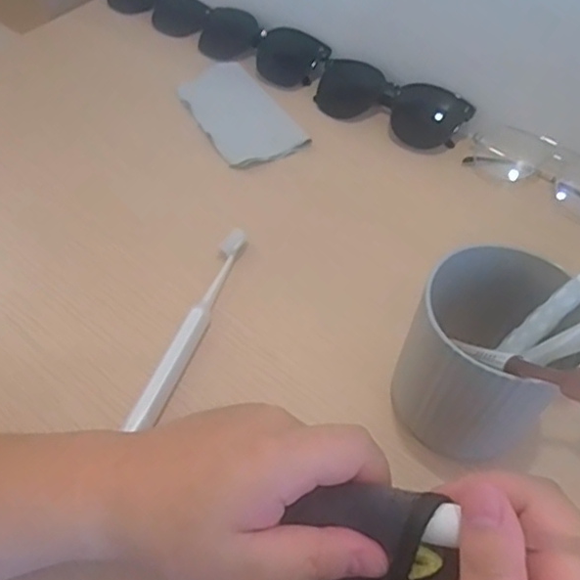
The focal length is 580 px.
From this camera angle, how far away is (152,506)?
0.792ft

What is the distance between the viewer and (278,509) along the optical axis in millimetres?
244

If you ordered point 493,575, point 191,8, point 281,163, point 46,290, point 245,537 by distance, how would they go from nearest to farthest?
point 493,575, point 245,537, point 46,290, point 281,163, point 191,8

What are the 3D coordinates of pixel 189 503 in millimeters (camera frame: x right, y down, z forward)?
(-41, 86, 239)

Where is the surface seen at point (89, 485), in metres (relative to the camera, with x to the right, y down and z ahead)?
(-0.088, 0.085, 0.254)

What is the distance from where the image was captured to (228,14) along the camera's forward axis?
0.581 meters

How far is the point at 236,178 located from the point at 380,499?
1.006 feet

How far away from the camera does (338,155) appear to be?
1.660 feet

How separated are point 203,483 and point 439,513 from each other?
9.3cm

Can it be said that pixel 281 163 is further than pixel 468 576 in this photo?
Yes

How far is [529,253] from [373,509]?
0.160m

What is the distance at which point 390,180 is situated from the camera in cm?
50.1

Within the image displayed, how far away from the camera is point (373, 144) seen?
0.515 meters

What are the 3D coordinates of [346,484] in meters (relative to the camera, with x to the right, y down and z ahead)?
(0.024, 0.082, 0.254)

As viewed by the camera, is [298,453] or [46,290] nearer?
[298,453]

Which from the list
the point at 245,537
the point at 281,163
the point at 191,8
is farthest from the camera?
the point at 191,8

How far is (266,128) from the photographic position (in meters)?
0.512

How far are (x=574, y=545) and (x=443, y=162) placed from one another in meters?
0.352

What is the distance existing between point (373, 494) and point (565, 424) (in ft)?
0.585

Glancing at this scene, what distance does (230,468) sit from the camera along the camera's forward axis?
24.0 cm

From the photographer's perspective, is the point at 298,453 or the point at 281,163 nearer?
the point at 298,453

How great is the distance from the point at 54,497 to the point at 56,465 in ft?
0.055

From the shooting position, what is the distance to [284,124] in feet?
1.696
